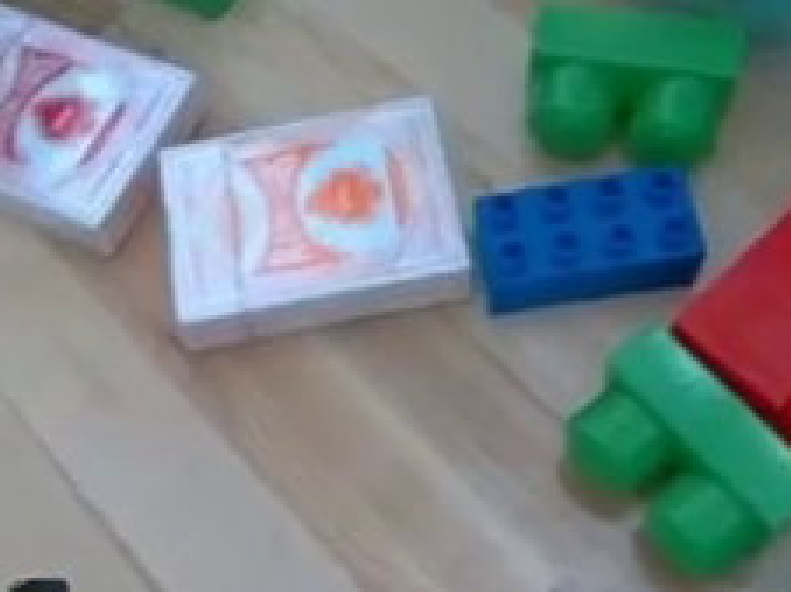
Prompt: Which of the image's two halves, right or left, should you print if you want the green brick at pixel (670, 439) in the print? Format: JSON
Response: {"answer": "right"}

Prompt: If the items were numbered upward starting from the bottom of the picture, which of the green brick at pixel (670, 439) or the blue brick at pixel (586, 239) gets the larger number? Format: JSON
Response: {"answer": "the blue brick"}

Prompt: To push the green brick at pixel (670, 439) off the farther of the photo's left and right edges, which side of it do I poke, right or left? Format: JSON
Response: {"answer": "right"}

